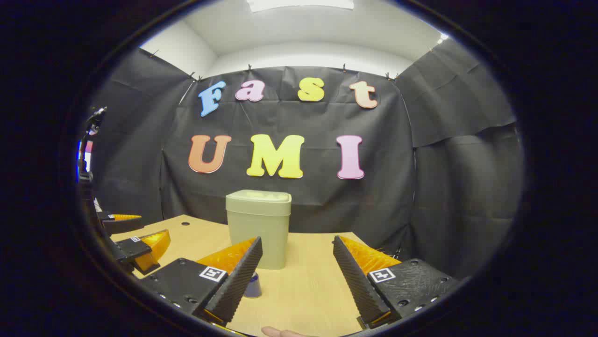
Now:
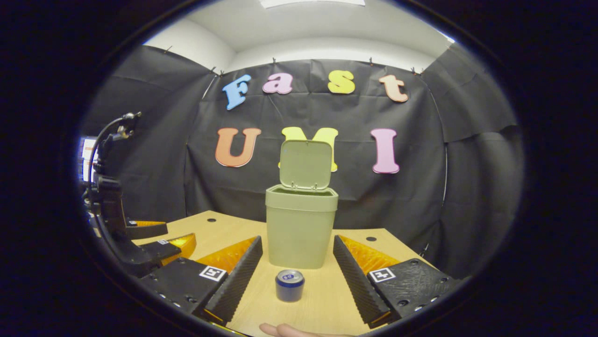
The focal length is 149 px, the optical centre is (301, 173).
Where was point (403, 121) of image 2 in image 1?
[371, 127]
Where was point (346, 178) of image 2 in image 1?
[312, 184]
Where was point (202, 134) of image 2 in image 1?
[177, 140]
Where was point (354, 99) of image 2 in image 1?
[322, 107]
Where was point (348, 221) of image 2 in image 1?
[314, 225]
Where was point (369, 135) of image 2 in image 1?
[335, 141]
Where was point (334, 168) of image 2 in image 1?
[300, 175]
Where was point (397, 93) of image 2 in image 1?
[367, 99]
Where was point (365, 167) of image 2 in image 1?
[330, 173]
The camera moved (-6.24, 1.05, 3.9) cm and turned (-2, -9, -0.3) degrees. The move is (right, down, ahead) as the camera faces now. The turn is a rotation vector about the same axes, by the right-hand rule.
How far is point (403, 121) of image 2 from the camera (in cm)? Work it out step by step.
In image 1: (371, 127)
Lens distortion: too large to triangulate
Depth ~ 72.1 cm
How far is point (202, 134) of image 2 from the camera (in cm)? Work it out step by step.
In image 1: (177, 140)
Lens distortion: too large to triangulate
Depth ~ 90.5 cm
